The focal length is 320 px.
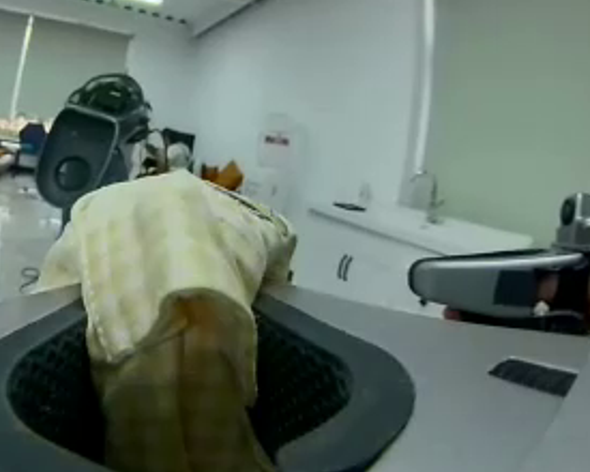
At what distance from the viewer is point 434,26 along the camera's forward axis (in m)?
1.837

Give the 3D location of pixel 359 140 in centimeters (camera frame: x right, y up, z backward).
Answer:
(44.9, 60.9, -221.4)

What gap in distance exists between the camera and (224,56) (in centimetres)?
354.6

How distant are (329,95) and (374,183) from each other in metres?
0.769

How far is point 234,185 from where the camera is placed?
322.4 centimetres

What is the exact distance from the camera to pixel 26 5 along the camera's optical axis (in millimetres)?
2356

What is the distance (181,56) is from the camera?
3.847m

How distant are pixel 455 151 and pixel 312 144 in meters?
1.063

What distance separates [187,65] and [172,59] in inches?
9.63

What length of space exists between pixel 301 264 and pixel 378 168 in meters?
0.766

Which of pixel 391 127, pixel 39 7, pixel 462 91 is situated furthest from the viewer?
pixel 39 7

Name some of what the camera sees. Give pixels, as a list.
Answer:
- clothing (170, 260)

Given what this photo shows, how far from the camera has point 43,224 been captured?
223.5cm

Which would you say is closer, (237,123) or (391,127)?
(391,127)

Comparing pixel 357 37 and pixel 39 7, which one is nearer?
pixel 357 37

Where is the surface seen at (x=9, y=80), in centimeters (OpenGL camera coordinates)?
(-347.6, 175.9, -263.9)

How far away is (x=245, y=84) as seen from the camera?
10.528ft

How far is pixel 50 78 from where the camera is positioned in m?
2.955
